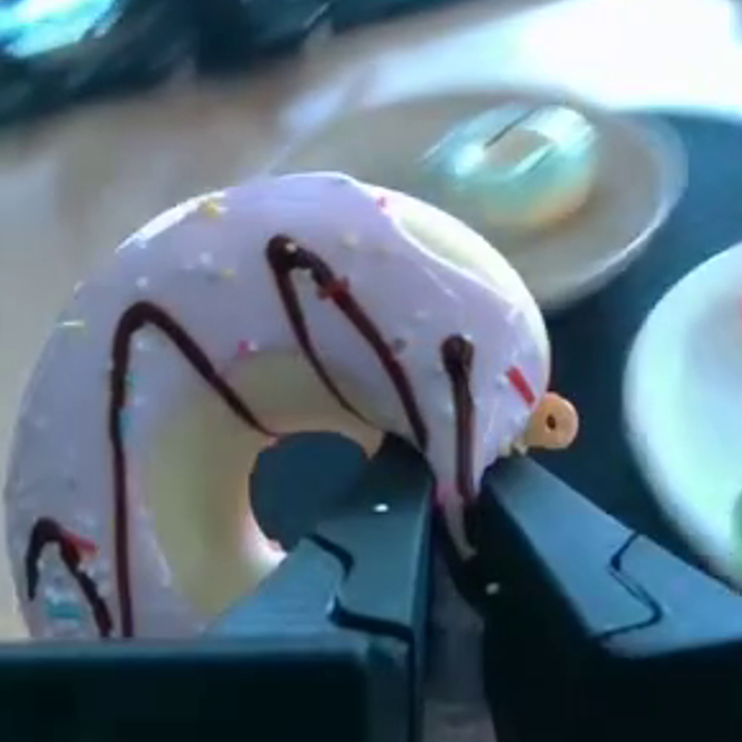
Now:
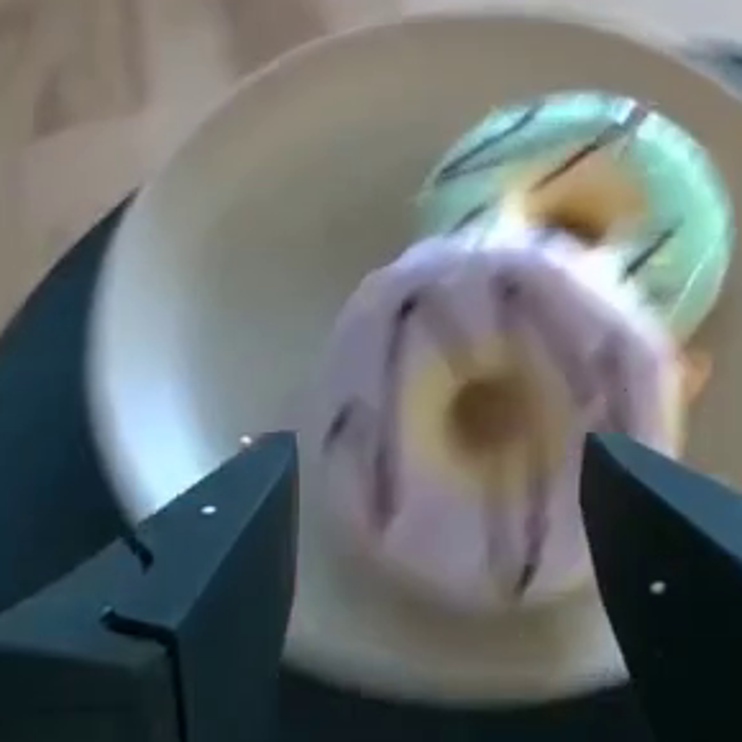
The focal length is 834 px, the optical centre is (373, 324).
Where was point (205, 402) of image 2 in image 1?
hidden
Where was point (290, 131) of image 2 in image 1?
[343, 164]
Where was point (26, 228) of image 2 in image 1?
hidden
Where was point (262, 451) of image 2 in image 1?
on the gripper
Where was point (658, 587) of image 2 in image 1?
on the gripper
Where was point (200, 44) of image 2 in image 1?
[271, 158]
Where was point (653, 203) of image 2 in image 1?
[552, 137]
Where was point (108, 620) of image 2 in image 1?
on the gripper
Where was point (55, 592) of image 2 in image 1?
on the gripper
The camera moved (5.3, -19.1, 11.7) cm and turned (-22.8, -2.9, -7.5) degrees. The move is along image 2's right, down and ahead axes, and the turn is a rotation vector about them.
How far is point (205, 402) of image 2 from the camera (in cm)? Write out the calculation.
In image 1: hidden, so can't triangulate
Estimated depth ≈ 21.8 cm
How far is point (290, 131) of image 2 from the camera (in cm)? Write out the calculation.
In image 1: (343, 164)
Lens distortion: small
Corrected for the turn = (343, 164) rotated by (22.8, 2.9, 7.5) degrees = (434, -231)
Shift in y = -231 - 131 = -362 px
Pixels from centre = -231 - 324 = -555 px
Depth = (focal length * move down - pixels from centre * move ahead) / shift = (834 * (-19.1) - (-555) * 11.7) / (-362) = (-15929.4 - (-6493.5)) / (-362) = -9435.9 / (-362) = 26.1 cm
